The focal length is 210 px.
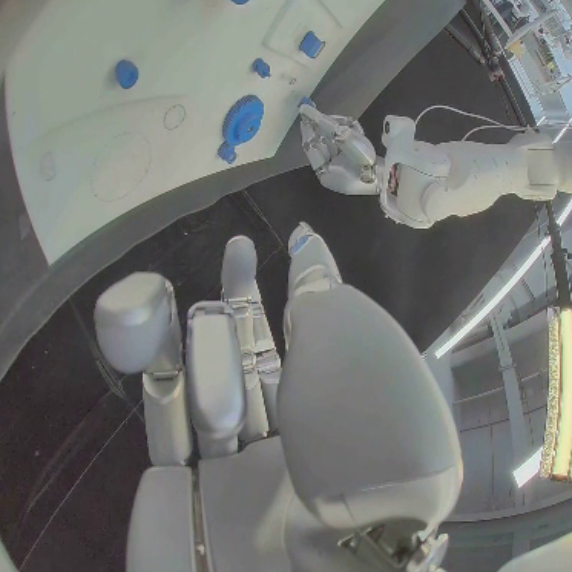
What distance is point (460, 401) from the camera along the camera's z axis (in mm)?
1899

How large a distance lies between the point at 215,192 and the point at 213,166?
7.4 centimetres

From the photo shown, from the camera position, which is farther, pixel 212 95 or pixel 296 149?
pixel 296 149

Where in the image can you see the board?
(98, 157)

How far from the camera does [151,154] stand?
17.4 cm

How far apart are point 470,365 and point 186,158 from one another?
3.25 meters

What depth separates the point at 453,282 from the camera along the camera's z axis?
925 millimetres

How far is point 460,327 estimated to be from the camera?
1729 mm

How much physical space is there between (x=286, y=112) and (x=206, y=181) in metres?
0.16

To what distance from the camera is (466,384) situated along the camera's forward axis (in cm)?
192.9

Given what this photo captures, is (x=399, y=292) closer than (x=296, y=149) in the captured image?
No

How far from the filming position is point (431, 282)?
95.3 cm

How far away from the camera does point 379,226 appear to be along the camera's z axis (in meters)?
0.95

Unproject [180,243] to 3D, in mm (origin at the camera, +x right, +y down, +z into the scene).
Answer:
(-419, -141, 762)

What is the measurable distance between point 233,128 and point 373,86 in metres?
0.47

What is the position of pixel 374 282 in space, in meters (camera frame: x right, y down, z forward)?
(0.463, -0.018, 1.017)

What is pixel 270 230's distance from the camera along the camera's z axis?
1.00 meters

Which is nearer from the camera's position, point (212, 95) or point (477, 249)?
point (212, 95)
